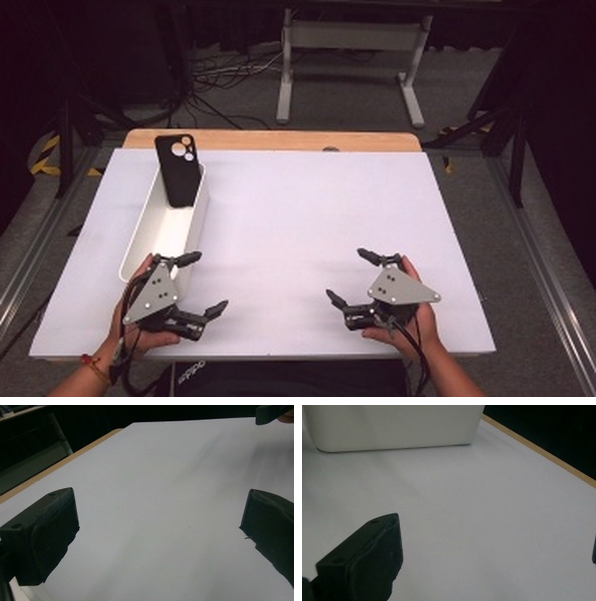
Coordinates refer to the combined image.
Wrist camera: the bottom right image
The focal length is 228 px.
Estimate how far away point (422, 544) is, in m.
0.224
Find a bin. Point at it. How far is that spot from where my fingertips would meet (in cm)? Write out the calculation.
Where the fingertips would meet: pixel (495, 522), depth ≈ 11.2 cm
Bin: pixel (387, 417), depth ≈ 31.2 cm
Forward = object depth - fingertip depth = 31.2 - 11.2 = 20.0 cm
Right of the fingertips ≈ -13.3 cm
Down from the fingertips ≈ -13.3 cm
Straight-line distance = √(forward² + right² + down²) = √(20.0² + (-13.3)² + (-13.3)²) = 27.5 cm
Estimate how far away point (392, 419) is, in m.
0.316
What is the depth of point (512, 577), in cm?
22.1
